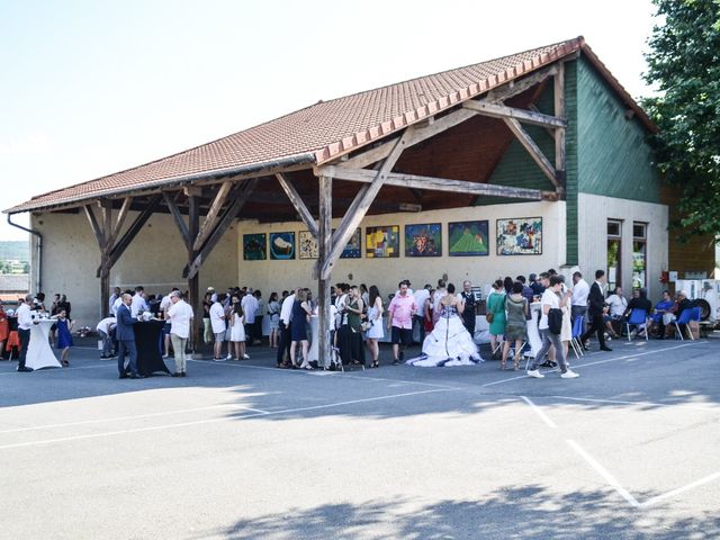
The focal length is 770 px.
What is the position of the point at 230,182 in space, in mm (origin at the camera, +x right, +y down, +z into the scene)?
(-2657, -1783, 15664)

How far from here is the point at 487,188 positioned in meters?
17.4

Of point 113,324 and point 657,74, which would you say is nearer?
point 113,324

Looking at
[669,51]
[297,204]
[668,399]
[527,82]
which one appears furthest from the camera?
[669,51]

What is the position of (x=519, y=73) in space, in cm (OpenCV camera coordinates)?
(349, -431, 1681)

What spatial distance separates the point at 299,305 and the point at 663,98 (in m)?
13.7

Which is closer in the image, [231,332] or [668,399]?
[668,399]

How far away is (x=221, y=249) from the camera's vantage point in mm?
26750

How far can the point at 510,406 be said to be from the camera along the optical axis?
31.8 ft

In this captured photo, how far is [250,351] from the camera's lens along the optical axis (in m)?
18.7

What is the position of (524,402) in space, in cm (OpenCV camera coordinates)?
(216, 173, 1005)

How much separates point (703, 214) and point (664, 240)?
1867 millimetres

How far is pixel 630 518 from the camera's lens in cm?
517

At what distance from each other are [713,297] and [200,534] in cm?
1788

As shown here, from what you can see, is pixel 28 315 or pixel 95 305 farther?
pixel 95 305

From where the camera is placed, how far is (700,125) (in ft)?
65.4

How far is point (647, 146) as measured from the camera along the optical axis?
21.6m

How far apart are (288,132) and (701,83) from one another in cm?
1086

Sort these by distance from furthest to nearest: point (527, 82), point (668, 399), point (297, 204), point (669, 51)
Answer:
point (669, 51), point (527, 82), point (297, 204), point (668, 399)

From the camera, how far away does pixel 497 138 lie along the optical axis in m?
19.9

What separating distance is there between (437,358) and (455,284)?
224 inches

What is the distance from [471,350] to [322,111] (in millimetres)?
9564

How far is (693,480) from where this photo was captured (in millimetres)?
6031
